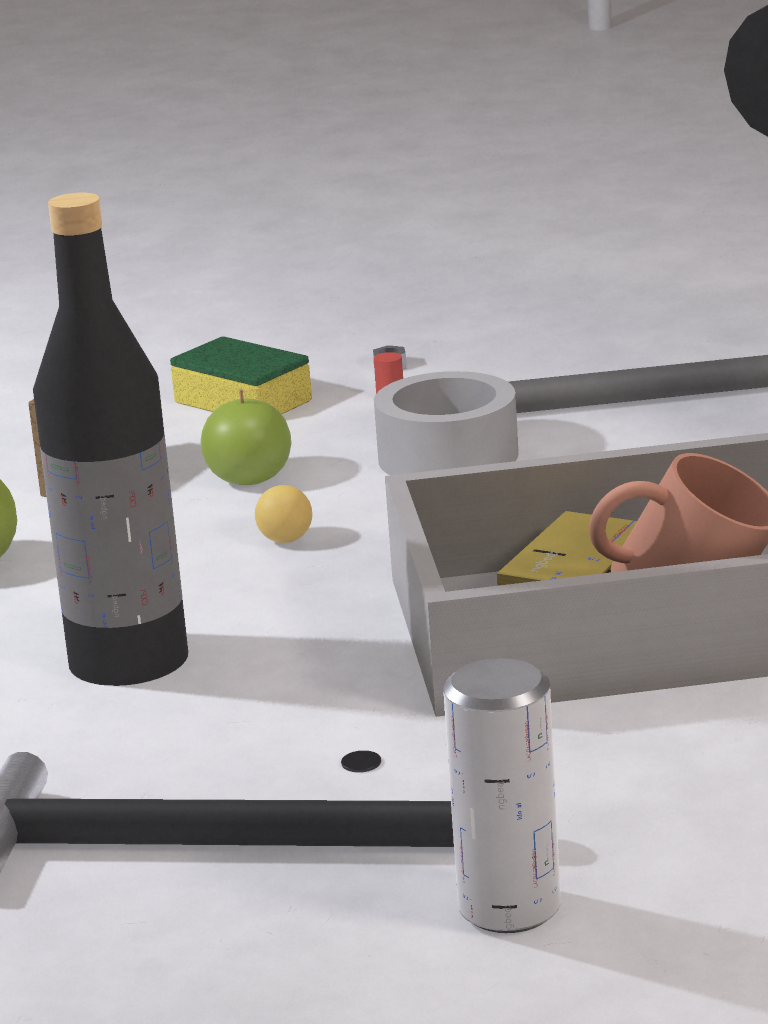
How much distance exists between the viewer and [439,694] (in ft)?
5.113

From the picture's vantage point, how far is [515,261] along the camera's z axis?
7.736 ft

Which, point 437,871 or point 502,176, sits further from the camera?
point 502,176

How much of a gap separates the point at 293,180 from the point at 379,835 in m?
1.340

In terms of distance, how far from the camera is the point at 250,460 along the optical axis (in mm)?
1884

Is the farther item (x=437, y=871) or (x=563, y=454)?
(x=563, y=454)

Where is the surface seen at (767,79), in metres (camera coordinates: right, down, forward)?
(0.246, -0.277, 1.688)

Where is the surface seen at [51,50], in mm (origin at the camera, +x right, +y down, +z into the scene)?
(-413, -573, 3266)

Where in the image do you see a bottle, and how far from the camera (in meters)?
(106, 471), 1.575 meters

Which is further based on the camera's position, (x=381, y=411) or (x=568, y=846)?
(x=381, y=411)

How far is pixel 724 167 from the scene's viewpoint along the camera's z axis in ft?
8.486

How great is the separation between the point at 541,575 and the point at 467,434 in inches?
10.99

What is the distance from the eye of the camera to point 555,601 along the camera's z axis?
154.4 centimetres

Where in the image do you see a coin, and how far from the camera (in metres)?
[361, 761], 1.515 metres

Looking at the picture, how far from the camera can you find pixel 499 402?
1.902 meters

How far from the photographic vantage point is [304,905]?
1.379 metres

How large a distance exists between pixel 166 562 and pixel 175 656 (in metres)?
0.064

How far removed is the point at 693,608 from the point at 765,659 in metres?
0.058

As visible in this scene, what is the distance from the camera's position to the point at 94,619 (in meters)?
1.615
